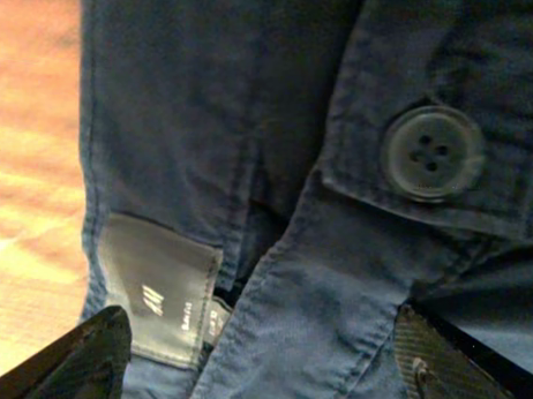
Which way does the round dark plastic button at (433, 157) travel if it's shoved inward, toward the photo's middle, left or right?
left
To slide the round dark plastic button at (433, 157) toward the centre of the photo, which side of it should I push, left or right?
right
